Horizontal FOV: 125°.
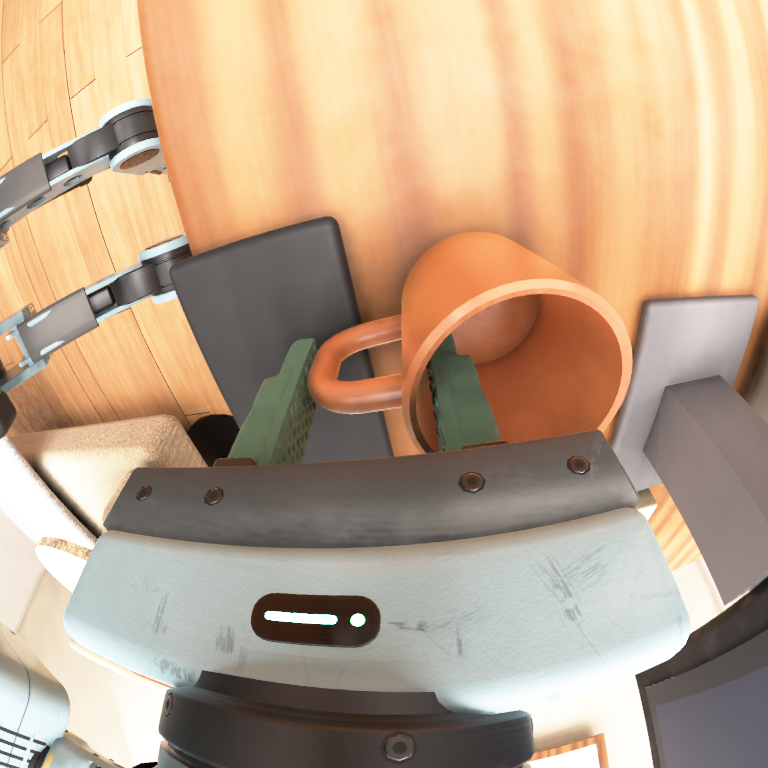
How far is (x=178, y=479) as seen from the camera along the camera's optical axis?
0.223 feet

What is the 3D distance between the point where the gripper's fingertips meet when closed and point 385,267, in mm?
40

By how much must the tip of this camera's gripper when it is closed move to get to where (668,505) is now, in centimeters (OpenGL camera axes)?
(31.7, -14.8, -12.9)

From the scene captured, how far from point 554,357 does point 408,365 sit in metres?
0.08

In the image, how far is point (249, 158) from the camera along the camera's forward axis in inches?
4.99

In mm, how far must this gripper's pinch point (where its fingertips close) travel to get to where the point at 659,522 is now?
400

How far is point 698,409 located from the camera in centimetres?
15.6

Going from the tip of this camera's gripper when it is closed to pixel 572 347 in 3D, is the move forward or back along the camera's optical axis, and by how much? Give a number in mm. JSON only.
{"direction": "back", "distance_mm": 23}

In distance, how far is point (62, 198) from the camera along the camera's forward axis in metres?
0.70

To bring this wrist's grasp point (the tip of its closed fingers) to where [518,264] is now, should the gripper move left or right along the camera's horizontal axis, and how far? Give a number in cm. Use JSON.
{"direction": "right", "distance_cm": 4.4}

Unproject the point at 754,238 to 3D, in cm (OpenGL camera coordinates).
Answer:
(24.6, 9.7, -12.4)

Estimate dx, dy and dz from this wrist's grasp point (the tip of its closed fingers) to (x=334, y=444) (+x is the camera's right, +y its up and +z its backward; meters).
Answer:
(-0.024, -0.050, -0.053)

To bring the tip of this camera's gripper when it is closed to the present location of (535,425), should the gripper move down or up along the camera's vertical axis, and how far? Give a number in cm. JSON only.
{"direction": "down", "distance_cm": 3.1}

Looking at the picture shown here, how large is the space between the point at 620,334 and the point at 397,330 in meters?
0.09

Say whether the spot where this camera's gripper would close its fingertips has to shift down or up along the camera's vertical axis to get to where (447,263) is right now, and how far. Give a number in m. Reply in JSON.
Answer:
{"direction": "up", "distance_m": 0.027}

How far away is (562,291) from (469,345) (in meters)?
0.09

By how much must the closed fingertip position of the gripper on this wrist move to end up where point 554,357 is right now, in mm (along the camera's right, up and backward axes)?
(80, -3, 10)

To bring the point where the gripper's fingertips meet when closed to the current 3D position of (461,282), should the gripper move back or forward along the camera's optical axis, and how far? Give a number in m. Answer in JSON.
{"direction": "back", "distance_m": 0.057}

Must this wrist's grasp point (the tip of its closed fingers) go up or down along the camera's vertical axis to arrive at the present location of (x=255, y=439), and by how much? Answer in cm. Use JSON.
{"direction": "down", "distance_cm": 3.0}

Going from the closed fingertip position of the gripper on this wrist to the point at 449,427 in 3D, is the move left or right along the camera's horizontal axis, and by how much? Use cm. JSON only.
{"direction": "right", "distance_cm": 2.3}
